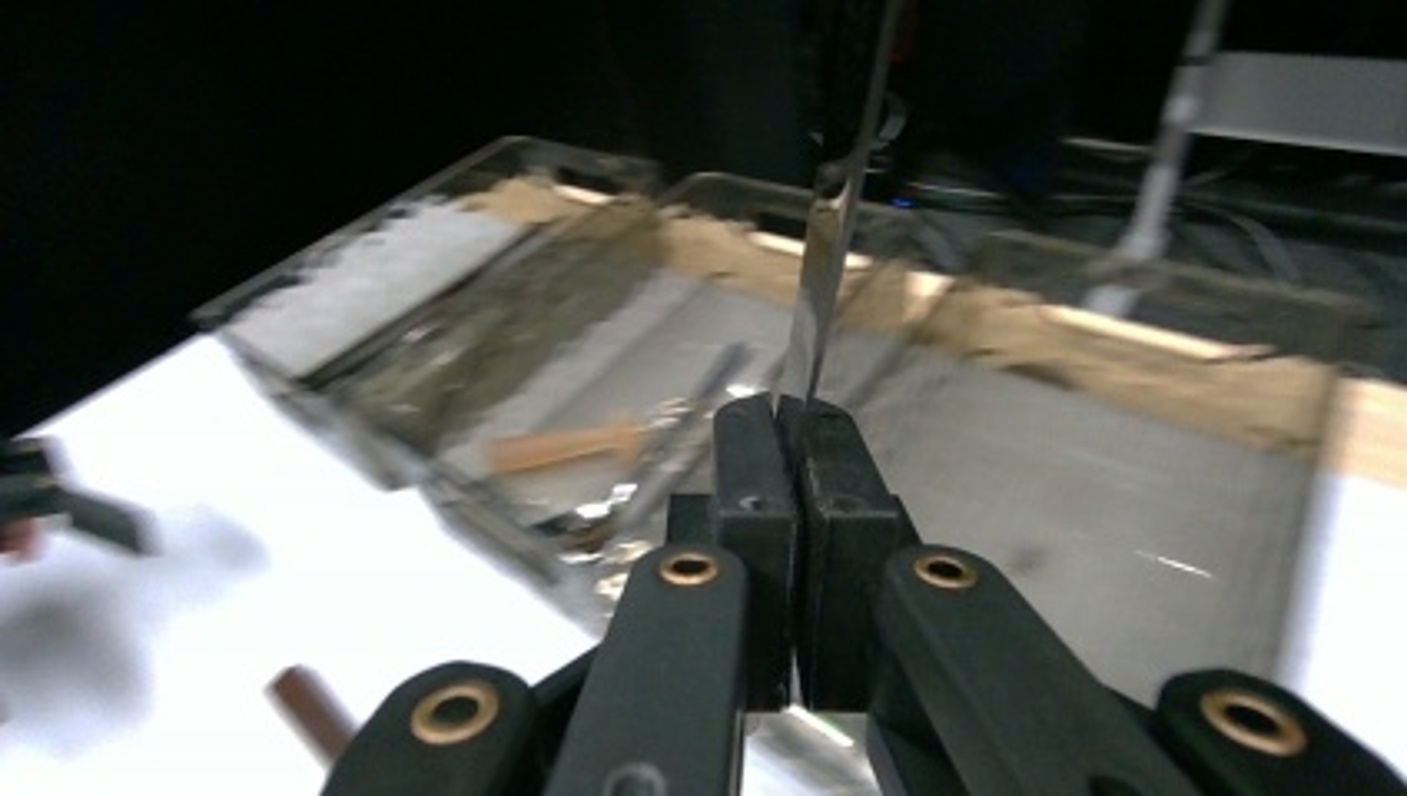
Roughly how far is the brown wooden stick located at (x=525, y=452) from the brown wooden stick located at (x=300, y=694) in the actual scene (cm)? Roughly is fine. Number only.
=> 15
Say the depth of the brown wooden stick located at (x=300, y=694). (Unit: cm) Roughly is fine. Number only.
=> 32
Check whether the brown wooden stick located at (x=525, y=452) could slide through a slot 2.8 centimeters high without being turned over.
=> Yes
